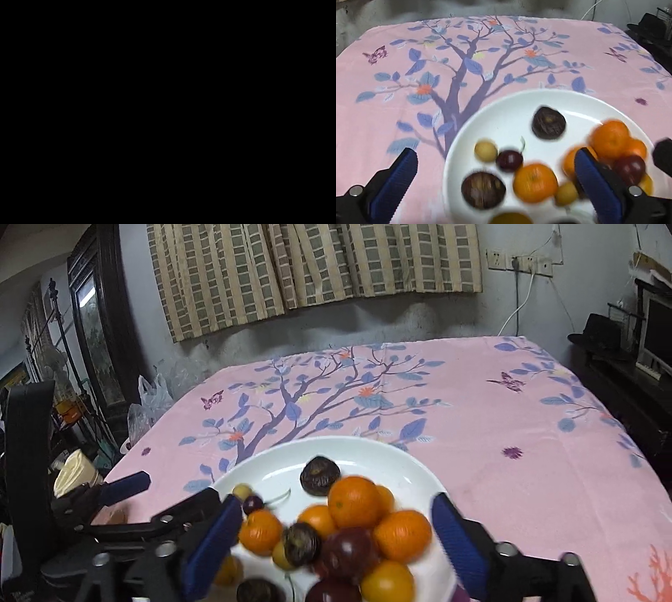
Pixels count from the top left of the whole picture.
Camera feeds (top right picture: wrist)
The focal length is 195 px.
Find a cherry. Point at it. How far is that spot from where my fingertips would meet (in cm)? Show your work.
Where the fingertips would meet: at (495, 147), depth ≈ 13.1 cm
Cherry: at (510, 159), depth ≈ 18.6 cm
Forward = object depth − fingertip depth = 18.6 − 13.1 = 5.5 cm
Right of the fingertips ≈ 1.5 cm
Down from the fingertips ≈ 2.8 cm
Distance = √(forward² + right² + down²) = √(5.5² + 1.5² + 2.8²) = 6.4 cm
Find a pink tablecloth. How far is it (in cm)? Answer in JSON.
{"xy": [372, 110], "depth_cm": 26.2}
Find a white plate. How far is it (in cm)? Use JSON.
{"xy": [514, 105], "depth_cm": 25.3}
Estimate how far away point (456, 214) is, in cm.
14.2
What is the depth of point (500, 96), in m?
0.306
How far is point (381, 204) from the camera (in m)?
0.064
